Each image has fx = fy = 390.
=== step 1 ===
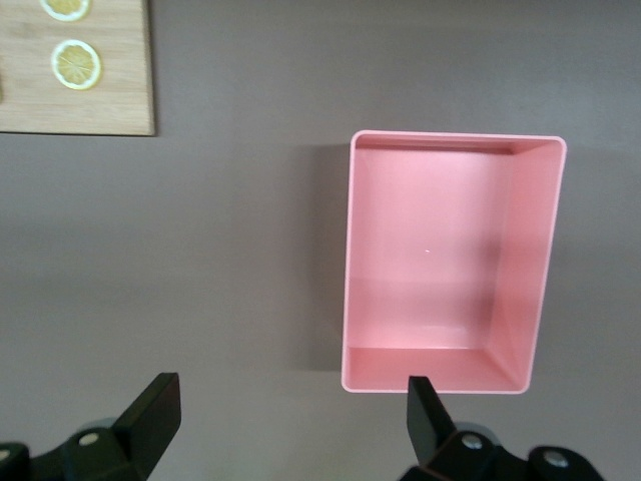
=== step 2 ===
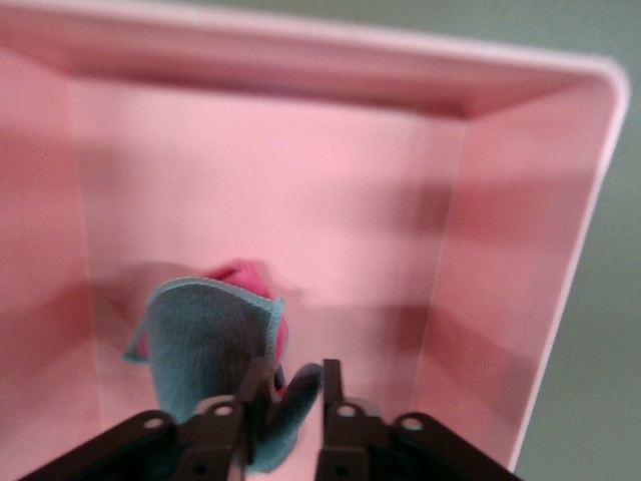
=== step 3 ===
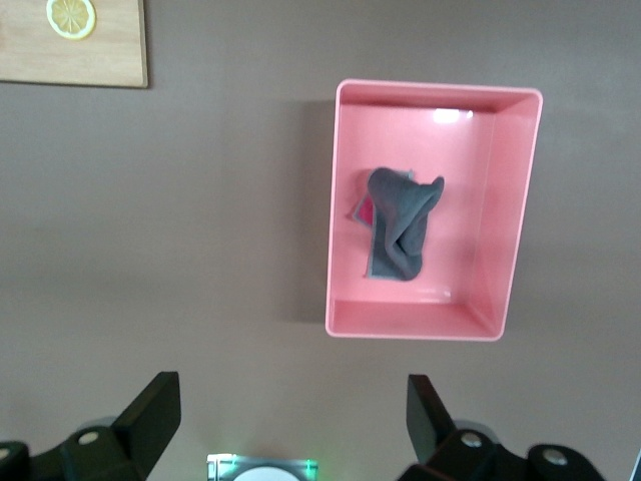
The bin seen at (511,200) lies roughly 17.5 inches from the fingertips.
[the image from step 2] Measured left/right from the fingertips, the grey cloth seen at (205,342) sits 1.7 inches to the left.
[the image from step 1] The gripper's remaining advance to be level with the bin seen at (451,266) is 15.6 inches.
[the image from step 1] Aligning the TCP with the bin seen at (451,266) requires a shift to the right.
